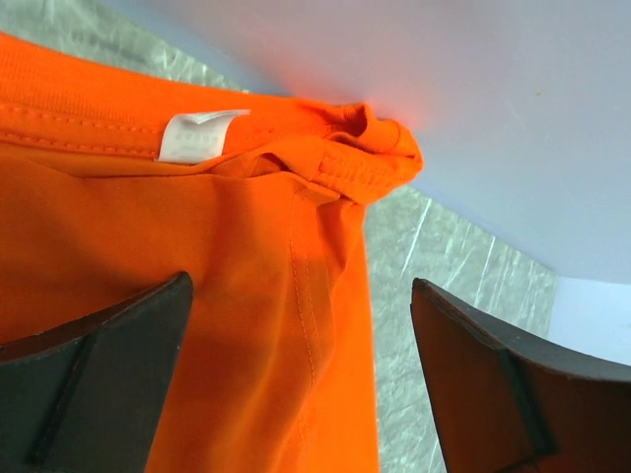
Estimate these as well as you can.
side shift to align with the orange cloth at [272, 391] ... 1.2cm to the left
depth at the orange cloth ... 16.5cm
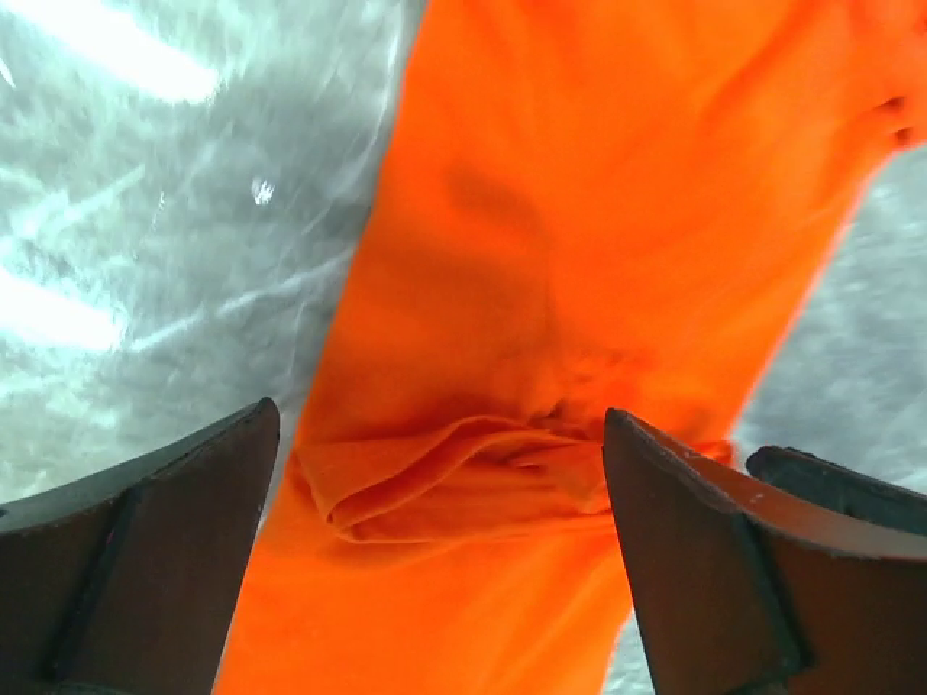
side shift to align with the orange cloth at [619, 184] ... 6.6cm to the right
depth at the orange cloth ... 22.2cm
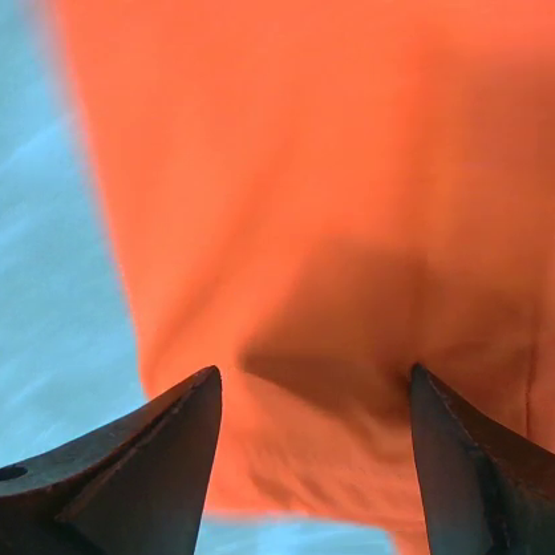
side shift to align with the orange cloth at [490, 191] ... 4.2cm to the right
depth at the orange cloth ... 11.9cm
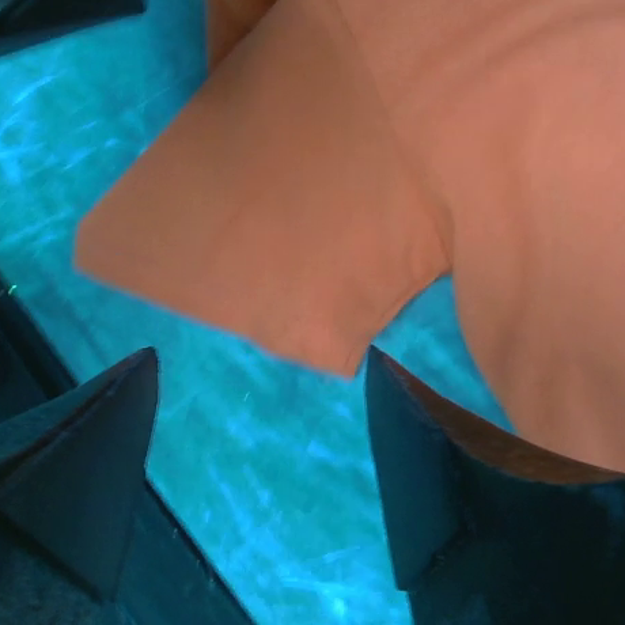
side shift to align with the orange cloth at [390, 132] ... 4.8cm to the right
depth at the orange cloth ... 20.8cm
